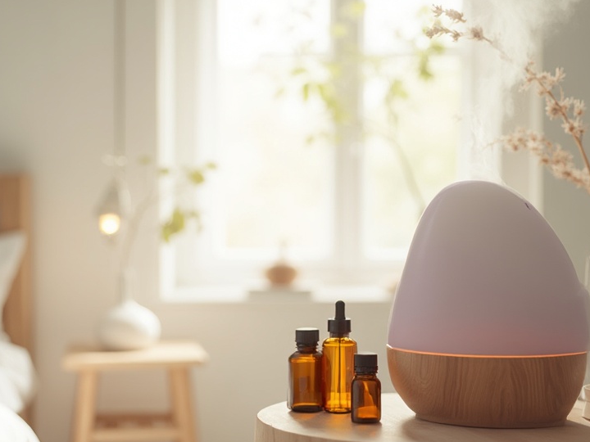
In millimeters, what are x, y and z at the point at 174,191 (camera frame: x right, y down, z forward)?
(-390, -97, 2931)

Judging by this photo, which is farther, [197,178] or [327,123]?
[327,123]

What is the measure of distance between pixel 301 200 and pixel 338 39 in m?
0.57

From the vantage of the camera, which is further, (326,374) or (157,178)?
(157,178)

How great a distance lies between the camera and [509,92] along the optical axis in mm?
1654

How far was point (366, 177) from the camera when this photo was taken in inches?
125

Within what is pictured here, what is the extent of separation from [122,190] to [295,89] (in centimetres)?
81

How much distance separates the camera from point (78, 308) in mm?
2763

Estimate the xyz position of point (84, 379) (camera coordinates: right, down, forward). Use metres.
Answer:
(-0.55, 0.42, 2.37)

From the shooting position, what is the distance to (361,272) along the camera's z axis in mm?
3177

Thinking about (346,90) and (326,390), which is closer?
(326,390)

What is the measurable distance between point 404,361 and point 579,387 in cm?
22

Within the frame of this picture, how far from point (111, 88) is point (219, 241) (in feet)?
2.28

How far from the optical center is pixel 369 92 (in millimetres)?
3145

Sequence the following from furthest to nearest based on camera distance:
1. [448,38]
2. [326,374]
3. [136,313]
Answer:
[448,38]
[136,313]
[326,374]

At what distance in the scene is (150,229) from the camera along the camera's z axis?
2759 mm

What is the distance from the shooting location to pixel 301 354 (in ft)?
4.14

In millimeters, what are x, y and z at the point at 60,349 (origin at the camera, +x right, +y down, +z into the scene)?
(-722, 397, 2764)

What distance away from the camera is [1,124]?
276cm

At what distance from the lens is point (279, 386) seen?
9.16ft

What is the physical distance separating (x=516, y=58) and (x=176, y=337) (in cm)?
152

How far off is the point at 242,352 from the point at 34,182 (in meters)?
0.83

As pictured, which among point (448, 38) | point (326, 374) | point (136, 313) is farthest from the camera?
point (448, 38)
